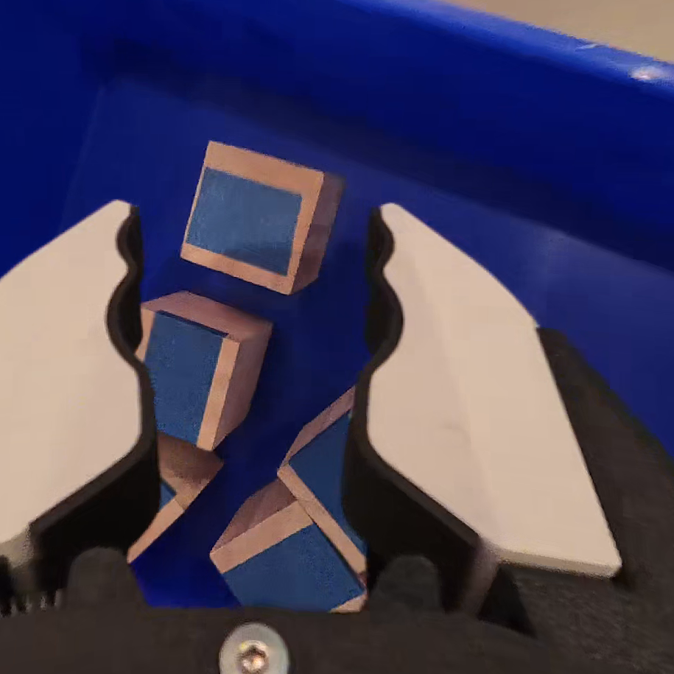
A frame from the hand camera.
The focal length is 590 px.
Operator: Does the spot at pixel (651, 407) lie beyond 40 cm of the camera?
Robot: nope
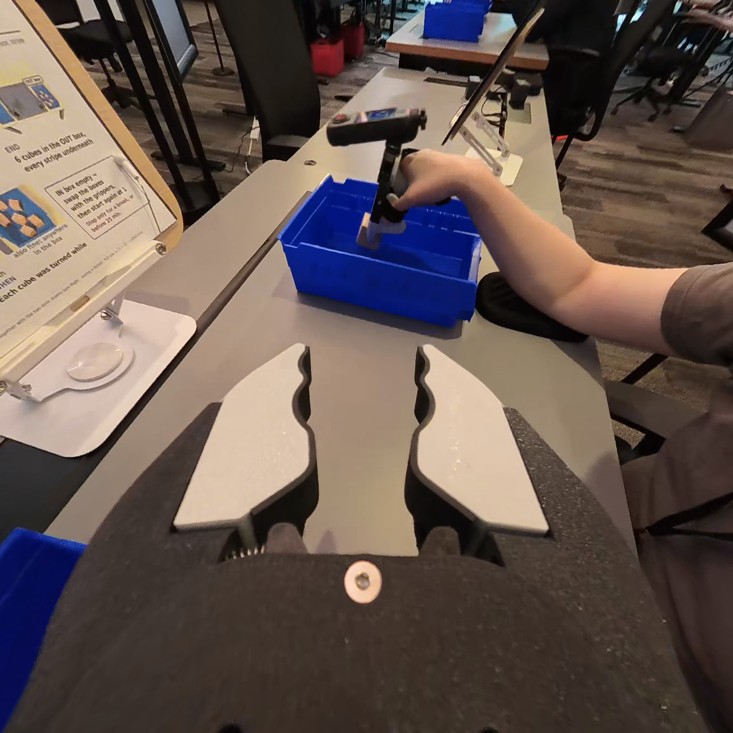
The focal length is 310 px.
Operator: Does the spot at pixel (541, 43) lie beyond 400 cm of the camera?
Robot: nope
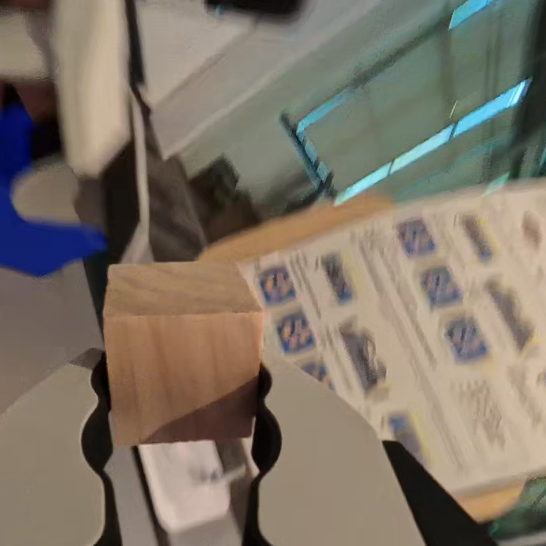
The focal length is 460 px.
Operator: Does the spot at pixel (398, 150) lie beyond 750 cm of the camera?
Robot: nope
